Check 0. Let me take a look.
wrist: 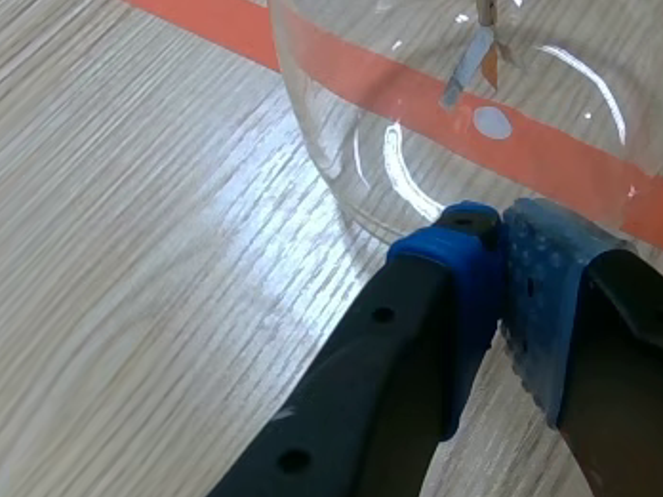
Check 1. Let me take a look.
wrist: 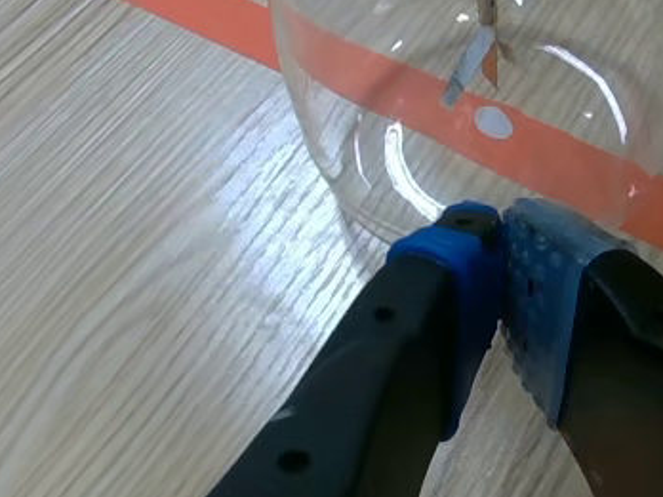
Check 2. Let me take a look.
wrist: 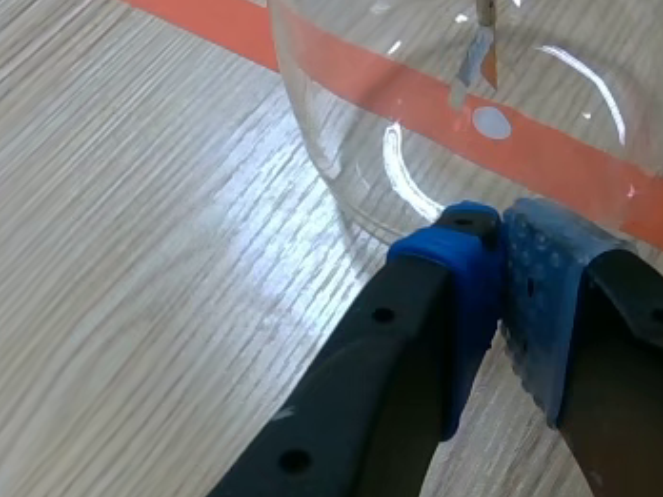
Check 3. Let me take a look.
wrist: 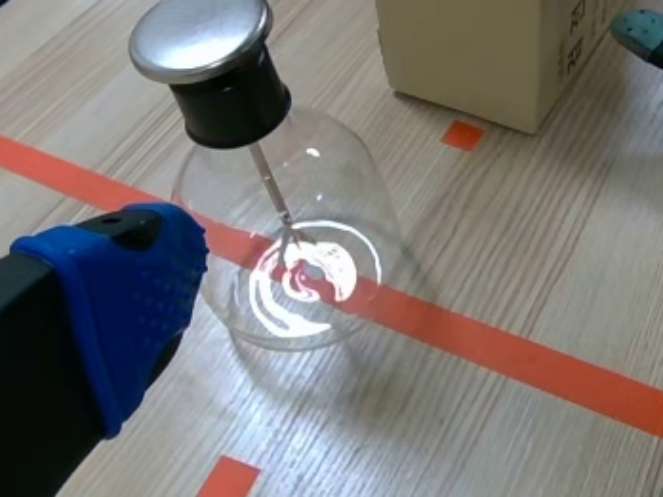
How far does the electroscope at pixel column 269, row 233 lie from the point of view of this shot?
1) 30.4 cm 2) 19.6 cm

1

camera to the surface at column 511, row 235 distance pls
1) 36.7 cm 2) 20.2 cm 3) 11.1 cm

1

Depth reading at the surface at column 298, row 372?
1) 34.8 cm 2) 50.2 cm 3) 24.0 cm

1

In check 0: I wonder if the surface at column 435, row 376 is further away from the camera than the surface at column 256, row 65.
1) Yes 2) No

2

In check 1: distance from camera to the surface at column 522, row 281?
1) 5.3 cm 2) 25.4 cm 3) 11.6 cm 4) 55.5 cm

3

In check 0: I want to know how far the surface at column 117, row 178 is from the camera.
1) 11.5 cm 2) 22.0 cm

2

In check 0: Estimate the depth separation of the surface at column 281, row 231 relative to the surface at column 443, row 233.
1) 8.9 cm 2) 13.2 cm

1

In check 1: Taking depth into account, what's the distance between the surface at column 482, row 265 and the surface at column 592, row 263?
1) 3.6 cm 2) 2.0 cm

2

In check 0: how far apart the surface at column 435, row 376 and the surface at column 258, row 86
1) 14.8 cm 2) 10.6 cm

1

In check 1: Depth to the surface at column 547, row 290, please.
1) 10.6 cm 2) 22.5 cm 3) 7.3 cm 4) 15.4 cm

1

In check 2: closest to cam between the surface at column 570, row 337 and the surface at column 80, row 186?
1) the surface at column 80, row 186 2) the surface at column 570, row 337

2

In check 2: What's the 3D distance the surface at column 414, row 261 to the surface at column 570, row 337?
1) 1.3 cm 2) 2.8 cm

2

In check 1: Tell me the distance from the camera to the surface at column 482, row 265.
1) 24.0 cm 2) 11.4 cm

2

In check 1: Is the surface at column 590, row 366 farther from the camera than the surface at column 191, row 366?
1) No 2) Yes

1

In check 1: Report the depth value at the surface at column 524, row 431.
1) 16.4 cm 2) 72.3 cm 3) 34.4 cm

1

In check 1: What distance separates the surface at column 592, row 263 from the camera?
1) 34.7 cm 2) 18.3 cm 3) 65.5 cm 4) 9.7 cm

4

